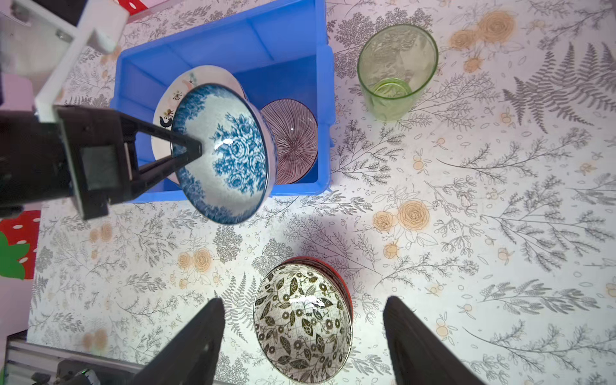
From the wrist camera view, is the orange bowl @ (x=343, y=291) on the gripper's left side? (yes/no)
No.
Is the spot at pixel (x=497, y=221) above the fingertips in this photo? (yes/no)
Yes.
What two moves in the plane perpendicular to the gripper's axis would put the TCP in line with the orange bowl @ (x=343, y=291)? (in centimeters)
right: 4.8 and down: 12.6
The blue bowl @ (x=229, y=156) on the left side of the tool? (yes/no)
Yes.
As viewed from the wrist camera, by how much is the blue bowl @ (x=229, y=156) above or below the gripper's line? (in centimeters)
up: 0.7
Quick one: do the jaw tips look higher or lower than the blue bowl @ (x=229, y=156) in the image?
Lower.
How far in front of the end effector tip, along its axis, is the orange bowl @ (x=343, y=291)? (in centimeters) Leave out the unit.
11.1
